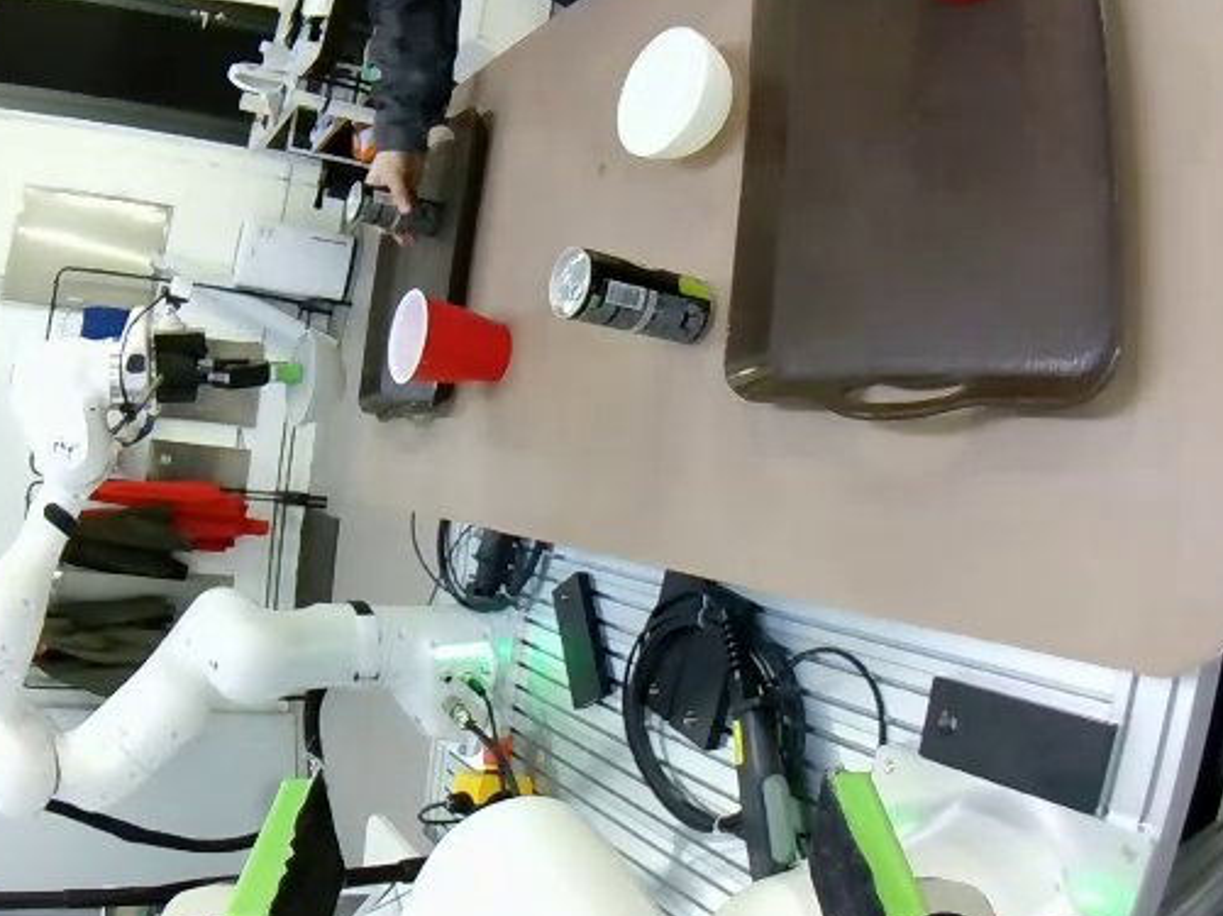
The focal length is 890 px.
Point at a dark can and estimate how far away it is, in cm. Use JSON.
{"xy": [604, 289], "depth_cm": 58.9}
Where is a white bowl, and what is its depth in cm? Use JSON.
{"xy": [674, 106], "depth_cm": 61.5}
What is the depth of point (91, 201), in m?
3.746
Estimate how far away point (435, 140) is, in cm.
112.2
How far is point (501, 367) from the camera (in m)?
0.927
